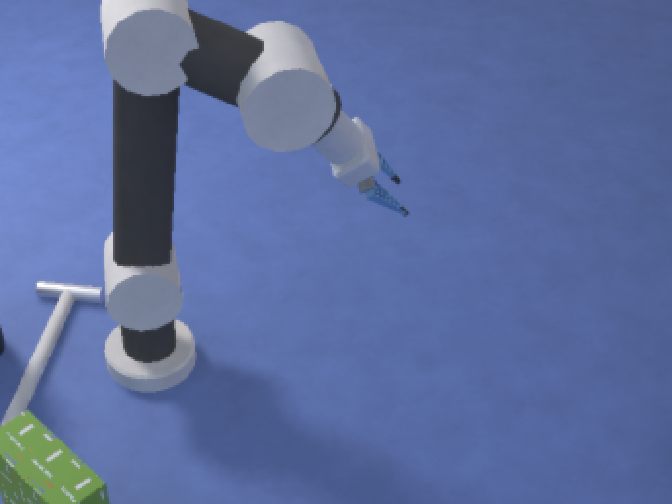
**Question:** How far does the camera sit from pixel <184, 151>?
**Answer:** 1.88 m

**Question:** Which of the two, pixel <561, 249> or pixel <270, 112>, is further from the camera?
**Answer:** pixel <561, 249>

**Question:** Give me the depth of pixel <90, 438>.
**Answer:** 1.30 m

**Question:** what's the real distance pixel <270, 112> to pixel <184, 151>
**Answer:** 0.85 m

